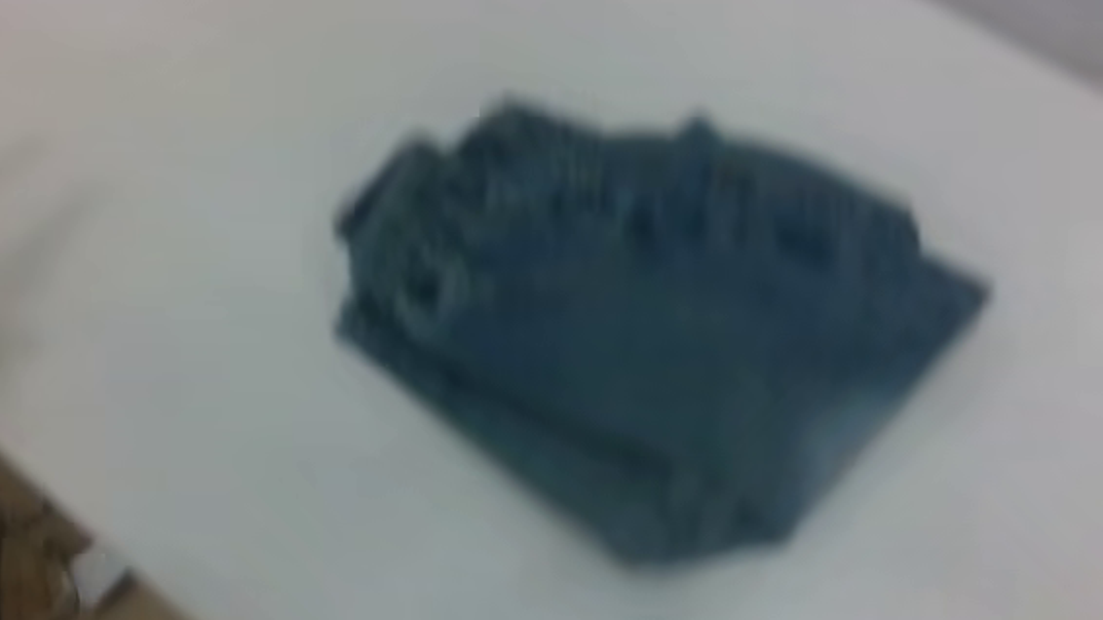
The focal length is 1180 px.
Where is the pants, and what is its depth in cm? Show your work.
Location: (655, 342)
Edge pixels: (456, 140), (855, 457)
Size in the image = sqrt((855 - 456)^2 + (457 - 140)^2) = 510 px
Actual size: about 26.4 cm
Distance from the camera = focal length * actual size / size in the image = 1180 * 26.4 / 510 = 61.1 cm
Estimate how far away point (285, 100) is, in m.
0.674
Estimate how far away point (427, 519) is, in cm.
56.8
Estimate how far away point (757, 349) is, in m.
0.581
